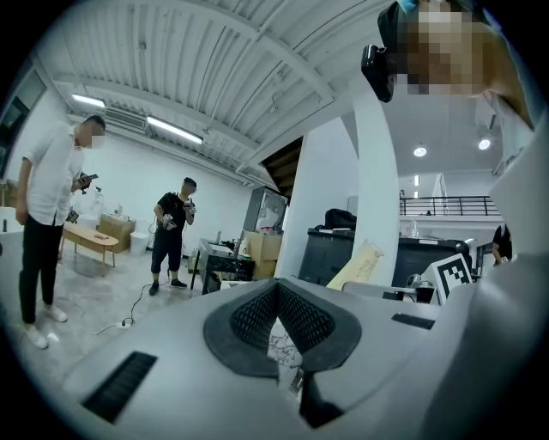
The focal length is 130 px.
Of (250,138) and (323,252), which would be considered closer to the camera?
(323,252)

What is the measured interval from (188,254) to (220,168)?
245.4cm

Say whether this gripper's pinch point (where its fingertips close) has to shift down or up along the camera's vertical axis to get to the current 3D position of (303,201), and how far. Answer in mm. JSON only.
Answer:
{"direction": "up", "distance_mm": 243}

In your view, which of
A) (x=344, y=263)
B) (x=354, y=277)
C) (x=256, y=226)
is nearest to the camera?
(x=354, y=277)

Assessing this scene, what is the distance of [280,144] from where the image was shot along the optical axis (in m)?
2.044

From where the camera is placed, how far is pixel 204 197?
3245 mm

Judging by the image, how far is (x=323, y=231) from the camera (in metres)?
1.100

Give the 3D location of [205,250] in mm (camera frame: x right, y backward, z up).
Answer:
(-743, -1259, -354)

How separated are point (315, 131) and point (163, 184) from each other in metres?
3.527

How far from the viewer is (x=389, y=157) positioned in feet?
1.865

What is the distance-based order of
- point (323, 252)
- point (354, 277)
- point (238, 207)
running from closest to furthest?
point (354, 277) → point (323, 252) → point (238, 207)

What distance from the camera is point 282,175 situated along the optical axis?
284.8 cm

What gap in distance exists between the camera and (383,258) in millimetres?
498

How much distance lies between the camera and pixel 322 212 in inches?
70.26

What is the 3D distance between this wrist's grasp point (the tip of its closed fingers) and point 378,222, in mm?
690

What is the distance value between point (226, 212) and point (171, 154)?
7.193ft

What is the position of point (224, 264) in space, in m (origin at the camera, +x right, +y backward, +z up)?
(-0.499, -1.179, -0.460)

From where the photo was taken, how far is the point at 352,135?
9.573 ft

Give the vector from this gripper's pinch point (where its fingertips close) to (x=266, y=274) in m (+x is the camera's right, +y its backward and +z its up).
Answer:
(-0.112, -1.284, -0.595)

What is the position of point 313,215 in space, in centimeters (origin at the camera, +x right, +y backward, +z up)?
(49.6, -165.5, 2.5)

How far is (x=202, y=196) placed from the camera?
3.224m

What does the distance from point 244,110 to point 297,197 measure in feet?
5.410

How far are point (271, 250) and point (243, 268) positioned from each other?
361 mm

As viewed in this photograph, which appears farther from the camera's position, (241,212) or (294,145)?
(241,212)

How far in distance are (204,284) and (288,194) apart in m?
2.522

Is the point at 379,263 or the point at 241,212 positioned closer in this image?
the point at 379,263

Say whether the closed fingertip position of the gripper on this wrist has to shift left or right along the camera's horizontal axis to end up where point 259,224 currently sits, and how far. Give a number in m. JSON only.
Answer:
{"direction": "left", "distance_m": 0.280}
